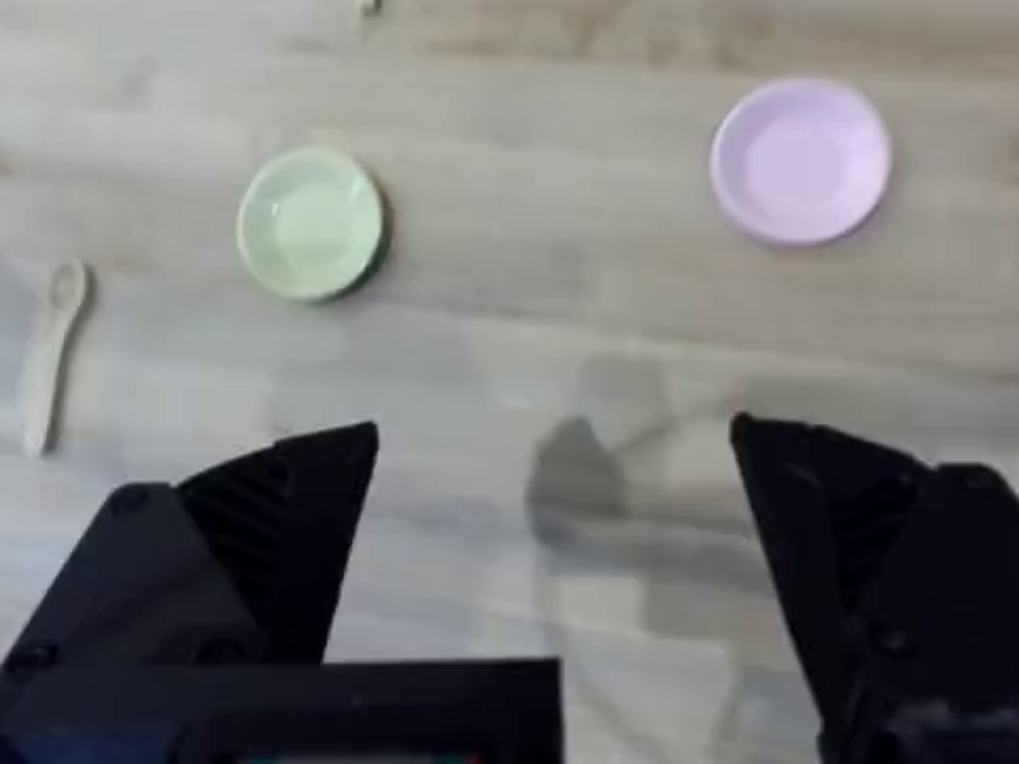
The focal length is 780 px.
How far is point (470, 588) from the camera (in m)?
0.383
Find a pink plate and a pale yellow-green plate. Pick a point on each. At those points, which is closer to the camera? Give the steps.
Pink plate: pixel (801, 158), depth ≈ 36.4 cm
Pale yellow-green plate: pixel (311, 213), depth ≈ 40.5 cm
Compare the depths: 36.4 < 40.5
Answer: pink plate
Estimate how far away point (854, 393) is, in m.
0.357
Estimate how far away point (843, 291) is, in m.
0.361
